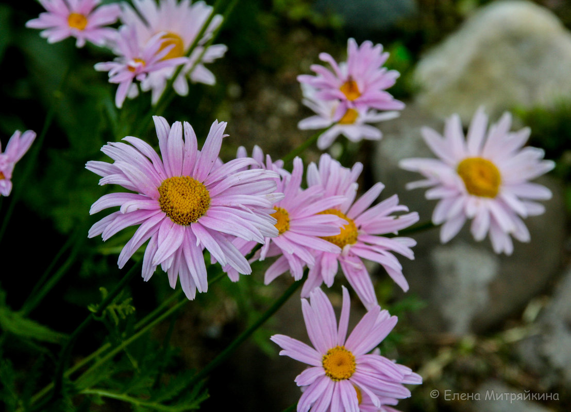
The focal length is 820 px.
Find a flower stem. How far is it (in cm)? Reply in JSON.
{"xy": [246, 333], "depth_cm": 27.9}
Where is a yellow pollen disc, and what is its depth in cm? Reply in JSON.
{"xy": [183, 199], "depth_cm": 26.4}
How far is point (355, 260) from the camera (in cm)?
28.9
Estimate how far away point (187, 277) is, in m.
0.255
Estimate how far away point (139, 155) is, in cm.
25.8
